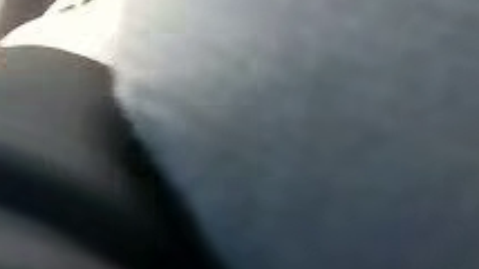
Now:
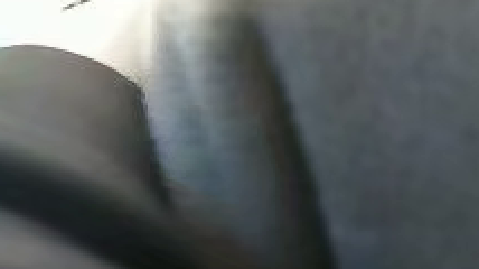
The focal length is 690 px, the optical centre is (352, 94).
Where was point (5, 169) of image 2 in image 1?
on the gripper
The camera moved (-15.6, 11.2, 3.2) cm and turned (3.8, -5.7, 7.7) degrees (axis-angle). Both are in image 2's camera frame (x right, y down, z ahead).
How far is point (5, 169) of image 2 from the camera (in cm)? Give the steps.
Match in image 1: it moves with the camera, so can't triangulate
Estimated depth ≈ 5.4 cm
